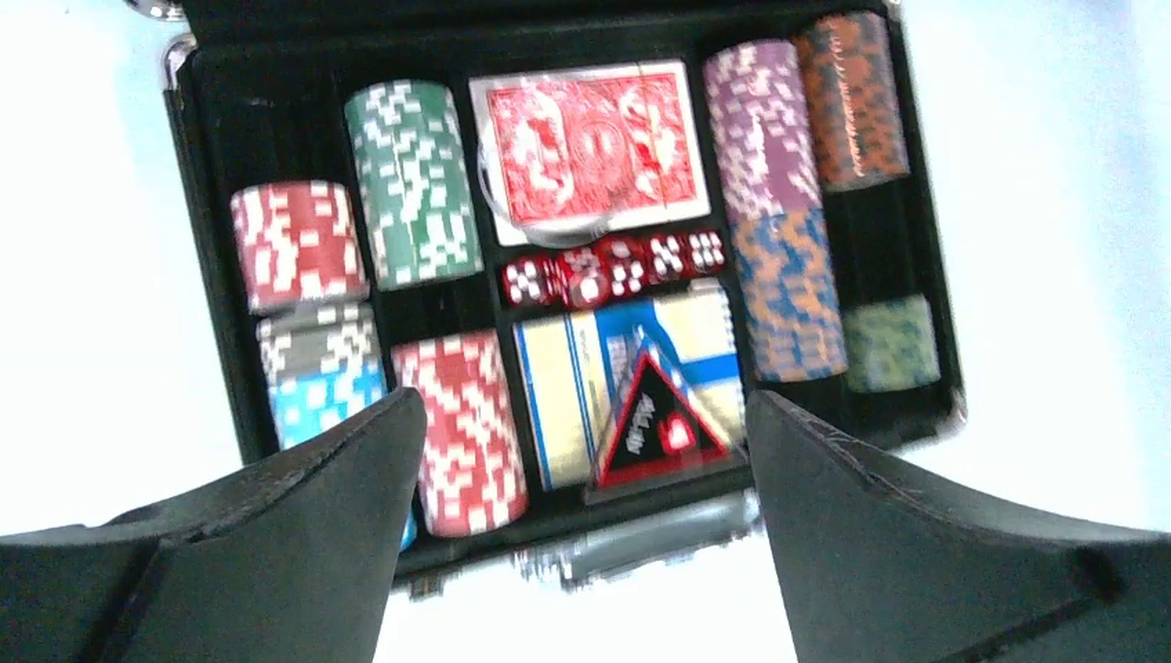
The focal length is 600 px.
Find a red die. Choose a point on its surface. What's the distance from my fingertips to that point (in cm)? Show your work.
Where the fingertips would meet: pixel (579, 403), depth ≈ 14.9 cm
Red die: pixel (530, 283), depth ≈ 23.5 cm
Forward = object depth − fingertip depth = 23.5 − 14.9 = 8.6 cm
Right of the fingertips ≈ -2.1 cm
Down from the fingertips ≈ -3.7 cm
Straight-line distance = √(forward² + right² + down²) = √(8.6² + (-2.1)² + (-3.7)²) = 9.6 cm
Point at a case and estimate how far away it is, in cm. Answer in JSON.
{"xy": [265, 49], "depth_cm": 20.0}
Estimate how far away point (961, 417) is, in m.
0.268
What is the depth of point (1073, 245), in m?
0.325
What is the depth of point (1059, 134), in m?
0.323
